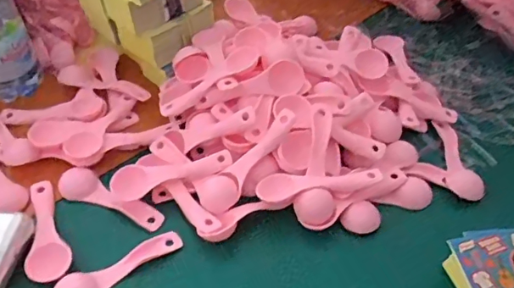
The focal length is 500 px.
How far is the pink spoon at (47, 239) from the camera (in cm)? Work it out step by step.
Edge pixels: (49, 181), (42, 283)
Actual span across the view ≈ 9.2 cm
Apparent span = √((49 − 42)² + (283 − 181)²) = 102 px
Depth = focal length × actual span / apparent span = 500 × 9.2 / 102 = 45.1 cm
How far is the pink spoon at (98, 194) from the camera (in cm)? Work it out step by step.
Edge pixels: (60, 177), (164, 217)
Actual span across the view ≈ 10.7 cm
Apparent span = √((164 − 60)² + (217 − 177)²) = 111 px
Depth = focal length × actual span / apparent span = 500 × 10.7 / 111 = 48.2 cm
